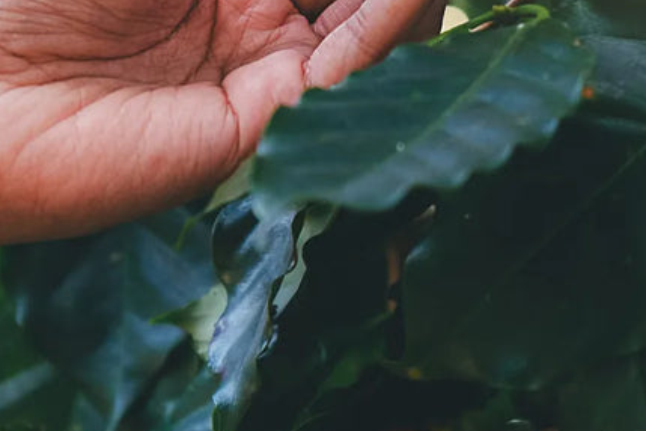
> Of the two, the point at (x=161, y=181) and the green leaf near (x=422, y=118), which one is farther back?
the point at (x=161, y=181)
> Identify the one closer to the camera: the point at (x=252, y=97) or the point at (x=167, y=275).
the point at (x=252, y=97)
> At what distance from the camera does the point at (x=30, y=113) appear?
around 16.1 in
> Give an estimate of the distance between the point at (x=30, y=113) and the green leaf near (x=422, y=118).
around 5.2 in
